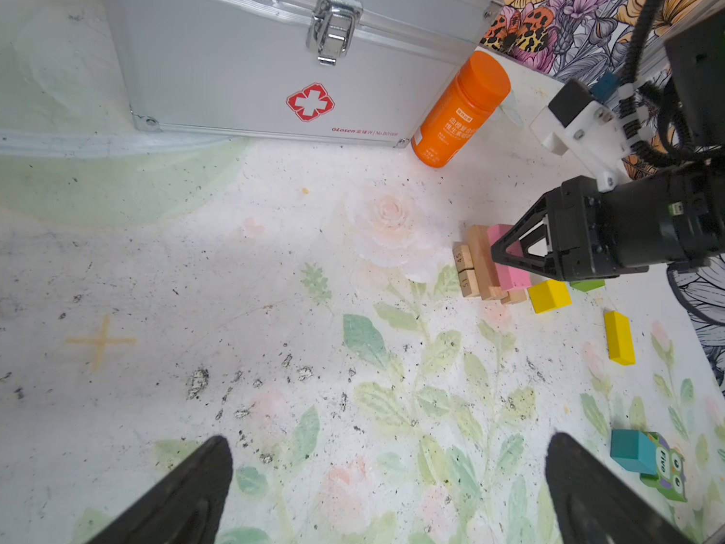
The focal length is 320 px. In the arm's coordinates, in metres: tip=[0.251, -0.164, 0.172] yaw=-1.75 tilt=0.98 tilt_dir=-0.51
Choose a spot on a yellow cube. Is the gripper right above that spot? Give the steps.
Yellow cube: at (616, 322)
Where the gripper would land: (285, 445)
Offset right in the picture ≈ 0.406 m
Offset up in the picture ≈ 0.130 m
Picture right, in the arm's axes = (cos(yaw), sin(yaw)) = (cos(-1.75), sin(-1.75)) = (-0.178, -0.984)
Picture up, in the arm's axes = (-sin(yaw), cos(yaw)) = (0.984, -0.178)
Move = offset right × picture right + offset up × picture up = 0.406 × (-0.178, -0.984) + 0.130 × (0.984, -0.178) = (0.056, -0.423) m
New position = tip + move = (0.251, -0.164) + (0.056, -0.423) = (0.307, -0.587) m
Length of the move = √(0.056² + (-0.423)²) = 0.427 m
Lined up (within 0.02 m)? 0.427 ≥ 0.02, so no
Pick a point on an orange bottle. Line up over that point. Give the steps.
Orange bottle: at (478, 89)
Where the gripper would land: (285, 445)
Offset right in the picture ≈ 0.120 m
Offset up in the picture ≈ 0.277 m
Picture right, in the arm's axes = (cos(yaw), sin(yaw)) = (cos(-1.75), sin(-1.75)) = (-0.178, -0.984)
Picture up, in the arm's axes = (-sin(yaw), cos(yaw)) = (0.984, -0.178)
Move = offset right × picture right + offset up × picture up = 0.120 × (-0.178, -0.984) + 0.277 × (0.984, -0.178) = (0.251, -0.167) m
New position = tip + move = (0.251, -0.164) + (0.251, -0.167) = (0.502, -0.331) m
Length of the move = √(0.251² + (-0.167)²) = 0.301 m
Lined up to begin with (within 0.02 m)? 0.301 ≥ 0.02, so no
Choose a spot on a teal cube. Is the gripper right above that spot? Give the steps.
Teal cube: at (632, 444)
Where the gripper would land: (285, 445)
Offset right in the picture ≈ 0.363 m
Offset up in the picture ≈ -0.005 m
Picture right, in the arm's axes = (cos(yaw), sin(yaw)) = (cos(-1.75), sin(-1.75)) = (-0.178, -0.984)
Picture up, in the arm's axes = (-sin(yaw), cos(yaw)) = (0.984, -0.178)
Move = offset right × picture right + offset up × picture up = 0.363 × (-0.178, -0.984) + (-0.005) × (0.984, -0.178) = (-0.070, -0.356) m
New position = tip + move = (0.251, -0.164) + (-0.070, -0.356) = (0.181, -0.520) m
Length of the move = √((-0.070)² + (-0.356)²) = 0.363 m
Lined up (within 0.02 m)? 0.363 ≥ 0.02, so no
